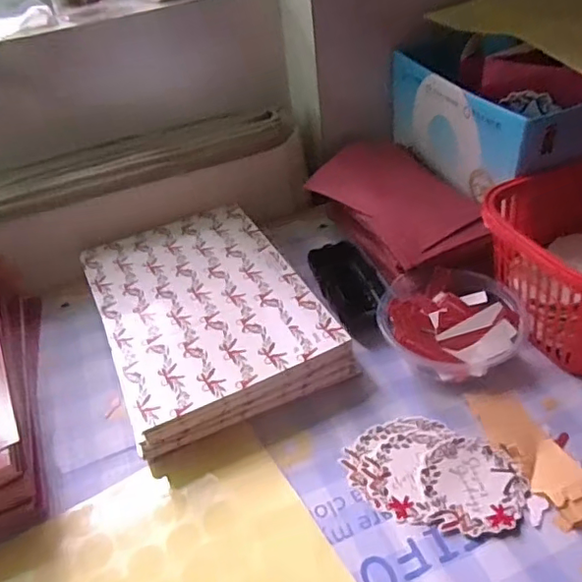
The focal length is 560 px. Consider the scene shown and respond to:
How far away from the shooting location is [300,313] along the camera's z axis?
480 millimetres

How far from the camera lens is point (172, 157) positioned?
628 mm

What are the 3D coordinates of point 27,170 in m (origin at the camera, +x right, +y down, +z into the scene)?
(-0.278, -0.127, 0.593)

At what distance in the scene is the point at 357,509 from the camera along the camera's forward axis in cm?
38.4

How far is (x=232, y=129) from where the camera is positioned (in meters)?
0.632

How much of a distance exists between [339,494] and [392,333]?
135 mm

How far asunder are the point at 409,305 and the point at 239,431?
0.175m

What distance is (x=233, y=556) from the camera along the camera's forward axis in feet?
1.210

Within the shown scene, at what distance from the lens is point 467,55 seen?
51.4 cm

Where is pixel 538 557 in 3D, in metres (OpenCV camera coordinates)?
(0.152, 0.164, 0.345)

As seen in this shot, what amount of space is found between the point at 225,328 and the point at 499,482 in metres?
0.240

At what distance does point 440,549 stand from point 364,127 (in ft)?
1.464

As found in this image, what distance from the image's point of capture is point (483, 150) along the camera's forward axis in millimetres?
510

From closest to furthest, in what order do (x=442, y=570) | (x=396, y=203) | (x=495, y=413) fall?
1. (x=442, y=570)
2. (x=495, y=413)
3. (x=396, y=203)

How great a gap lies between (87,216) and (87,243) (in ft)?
0.095

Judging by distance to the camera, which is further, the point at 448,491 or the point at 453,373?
the point at 453,373

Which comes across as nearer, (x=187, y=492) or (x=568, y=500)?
(x=568, y=500)

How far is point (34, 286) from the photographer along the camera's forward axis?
598mm

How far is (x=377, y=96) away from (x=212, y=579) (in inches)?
19.58

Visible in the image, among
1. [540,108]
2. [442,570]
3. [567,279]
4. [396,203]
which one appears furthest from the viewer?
[396,203]

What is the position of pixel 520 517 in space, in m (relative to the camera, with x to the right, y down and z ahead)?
(0.148, 0.146, 0.363)

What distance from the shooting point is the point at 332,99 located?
0.612m
